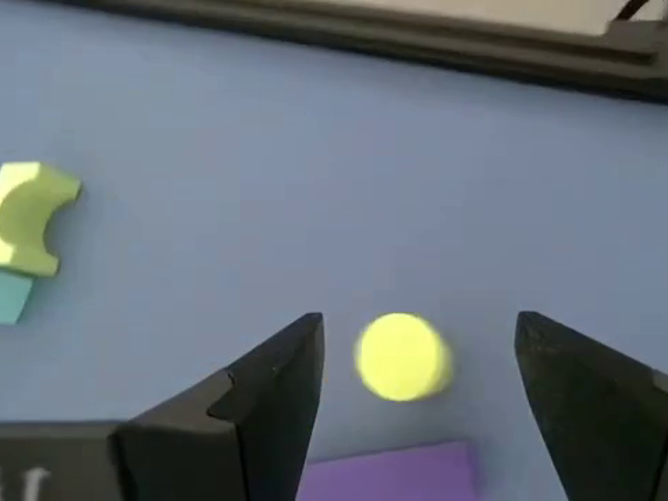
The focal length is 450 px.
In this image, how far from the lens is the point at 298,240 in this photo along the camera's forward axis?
0.236 metres

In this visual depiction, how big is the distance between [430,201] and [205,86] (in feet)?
0.535

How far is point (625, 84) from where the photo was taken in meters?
0.189

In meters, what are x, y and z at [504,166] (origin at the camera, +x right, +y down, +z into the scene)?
(0.081, -0.040, 0.208)

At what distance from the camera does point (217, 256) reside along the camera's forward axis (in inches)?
9.84

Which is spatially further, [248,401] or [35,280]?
[35,280]

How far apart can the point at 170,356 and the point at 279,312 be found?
65 millimetres

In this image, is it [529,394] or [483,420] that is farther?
[483,420]

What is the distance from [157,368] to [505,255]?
18.6 cm

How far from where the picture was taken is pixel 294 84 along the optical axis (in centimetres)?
26.3

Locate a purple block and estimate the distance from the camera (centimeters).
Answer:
(387, 471), 18.7 centimeters

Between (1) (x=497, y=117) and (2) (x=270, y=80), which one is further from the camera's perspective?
(2) (x=270, y=80)

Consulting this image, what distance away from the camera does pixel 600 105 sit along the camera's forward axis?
0.650 feet

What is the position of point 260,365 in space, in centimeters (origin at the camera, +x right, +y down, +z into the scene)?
(-1.2, 1.9, 7.6)

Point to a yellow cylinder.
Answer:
(402,356)

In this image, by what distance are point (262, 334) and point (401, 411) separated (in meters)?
0.079

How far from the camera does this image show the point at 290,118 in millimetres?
258

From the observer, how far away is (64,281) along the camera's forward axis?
0.281m

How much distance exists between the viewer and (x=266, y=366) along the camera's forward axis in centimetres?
7.6
